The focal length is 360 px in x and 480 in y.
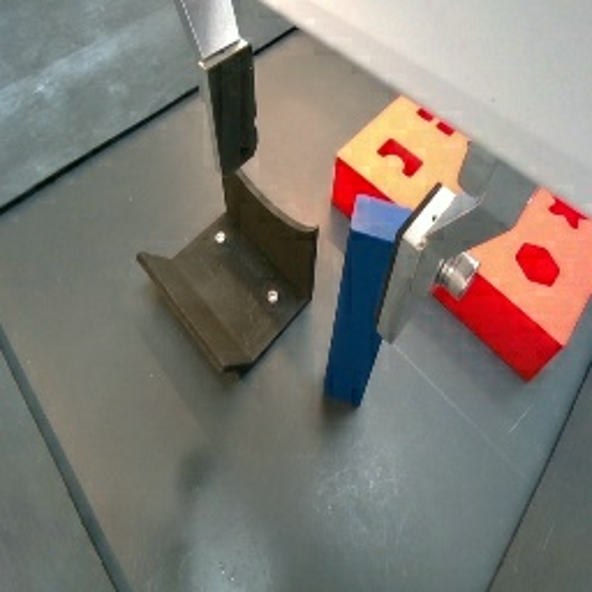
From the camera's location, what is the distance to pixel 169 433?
11.30 inches

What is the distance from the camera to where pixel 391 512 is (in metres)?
0.26

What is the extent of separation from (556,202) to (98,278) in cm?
44.5

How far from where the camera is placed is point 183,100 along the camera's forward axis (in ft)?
1.57

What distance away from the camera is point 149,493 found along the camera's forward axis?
26.7cm

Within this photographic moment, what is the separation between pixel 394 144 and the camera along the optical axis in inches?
14.69

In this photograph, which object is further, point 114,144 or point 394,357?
point 114,144

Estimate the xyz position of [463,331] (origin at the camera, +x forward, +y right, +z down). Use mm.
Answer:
(330, 160, 25)

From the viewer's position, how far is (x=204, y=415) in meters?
0.29

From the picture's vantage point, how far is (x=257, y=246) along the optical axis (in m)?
0.36

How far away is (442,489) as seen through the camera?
0.888ft

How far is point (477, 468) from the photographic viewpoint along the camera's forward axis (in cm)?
27.7

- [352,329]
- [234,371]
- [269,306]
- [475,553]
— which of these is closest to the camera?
[352,329]

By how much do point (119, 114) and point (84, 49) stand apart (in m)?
0.06

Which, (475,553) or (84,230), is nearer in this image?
(475,553)

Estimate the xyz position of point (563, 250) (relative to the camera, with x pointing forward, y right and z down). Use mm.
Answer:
(308, 236, -29)

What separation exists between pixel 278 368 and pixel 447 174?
0.706 ft

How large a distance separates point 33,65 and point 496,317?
0.51 m

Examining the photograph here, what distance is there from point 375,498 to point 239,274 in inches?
7.44

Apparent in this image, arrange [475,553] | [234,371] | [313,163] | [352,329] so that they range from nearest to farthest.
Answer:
[352,329]
[475,553]
[234,371]
[313,163]

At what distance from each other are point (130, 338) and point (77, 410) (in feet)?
0.20

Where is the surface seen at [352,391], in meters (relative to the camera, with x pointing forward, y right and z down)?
(0.285, 0.050, 0.057)
